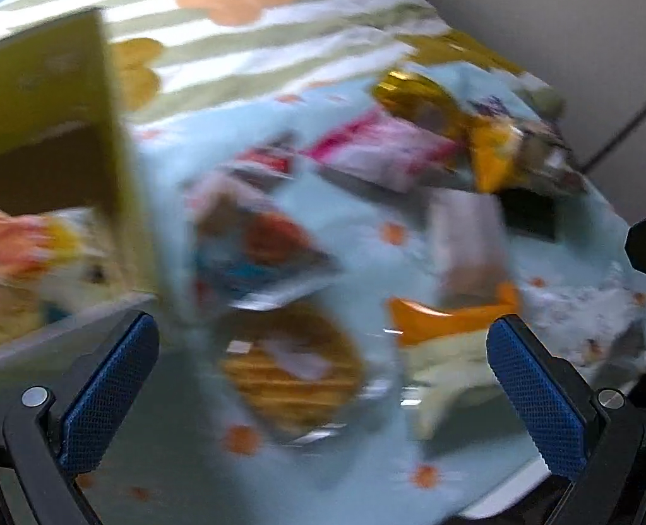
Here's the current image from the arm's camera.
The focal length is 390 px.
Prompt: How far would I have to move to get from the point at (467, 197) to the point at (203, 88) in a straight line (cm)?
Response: 50.9 cm

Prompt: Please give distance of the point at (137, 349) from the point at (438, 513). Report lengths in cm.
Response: 24.0 cm

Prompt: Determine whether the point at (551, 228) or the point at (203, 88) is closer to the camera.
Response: The point at (551, 228)

